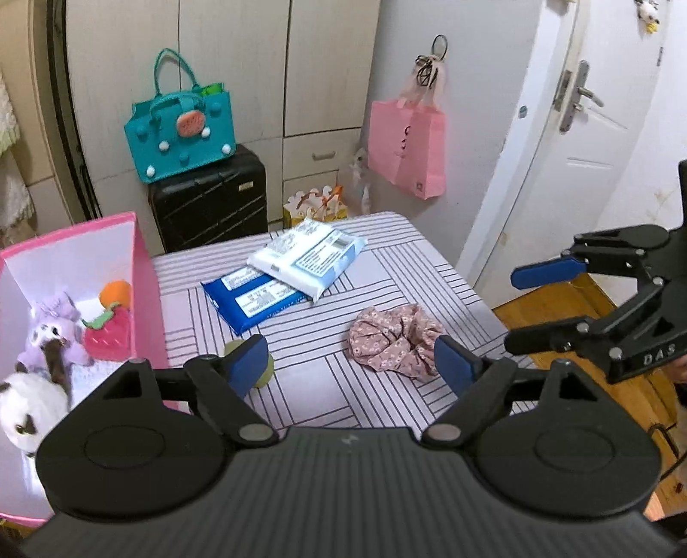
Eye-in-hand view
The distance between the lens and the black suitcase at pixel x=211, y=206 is 33.7 inches.
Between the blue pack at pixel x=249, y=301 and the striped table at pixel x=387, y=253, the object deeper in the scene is the striped table.
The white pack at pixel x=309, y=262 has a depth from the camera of 14.5 inches.
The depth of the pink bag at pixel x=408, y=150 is 36.8 inches.
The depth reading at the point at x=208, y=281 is 14.6 inches.
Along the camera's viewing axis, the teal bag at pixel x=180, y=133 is 27.3 inches out.
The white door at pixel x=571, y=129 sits 27.7 inches from the camera.
